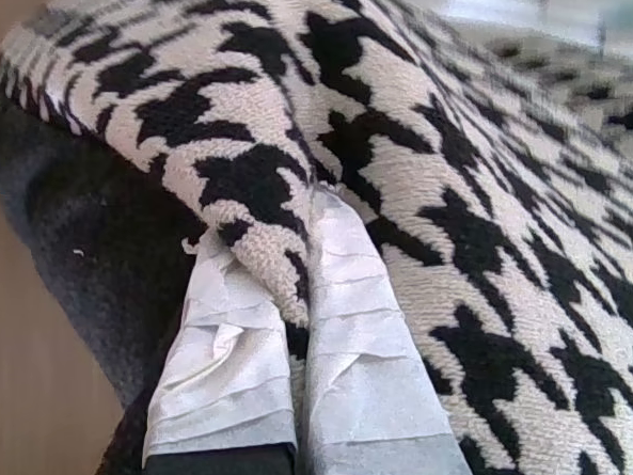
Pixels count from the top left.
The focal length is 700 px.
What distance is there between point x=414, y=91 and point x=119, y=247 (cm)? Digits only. 6.7
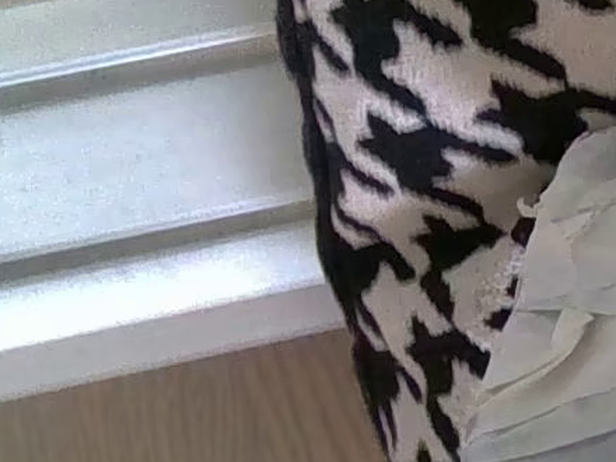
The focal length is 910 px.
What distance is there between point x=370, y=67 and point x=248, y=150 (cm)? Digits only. 9.9
